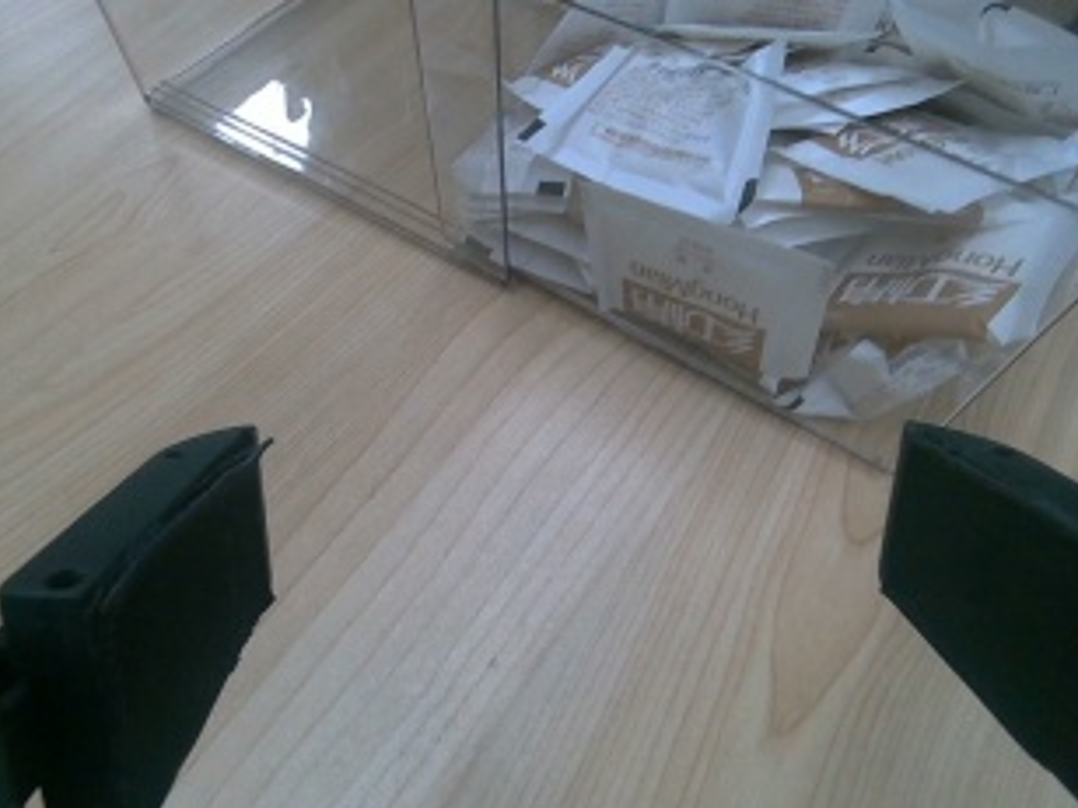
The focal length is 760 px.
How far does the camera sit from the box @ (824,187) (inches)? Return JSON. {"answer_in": 7.4}
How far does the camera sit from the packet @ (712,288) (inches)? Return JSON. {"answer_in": 7.9}
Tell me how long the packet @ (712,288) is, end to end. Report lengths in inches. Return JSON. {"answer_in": 2.5}
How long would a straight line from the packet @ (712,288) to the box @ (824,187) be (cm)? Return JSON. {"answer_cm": 3.6}
